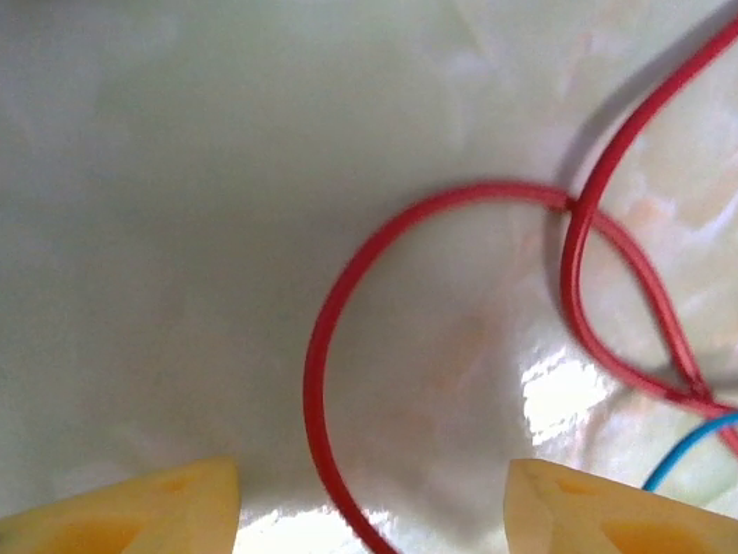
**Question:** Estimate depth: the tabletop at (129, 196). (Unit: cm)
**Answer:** The tabletop at (129, 196) sits about 8.5cm away.

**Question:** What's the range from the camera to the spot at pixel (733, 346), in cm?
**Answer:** Approximately 10.3cm.

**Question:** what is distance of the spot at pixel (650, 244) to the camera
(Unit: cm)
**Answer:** Roughly 9.8cm.

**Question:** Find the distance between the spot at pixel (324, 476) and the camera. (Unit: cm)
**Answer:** Roughly 9.7cm.

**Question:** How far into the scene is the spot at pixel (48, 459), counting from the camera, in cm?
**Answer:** 9.0cm, roughly.

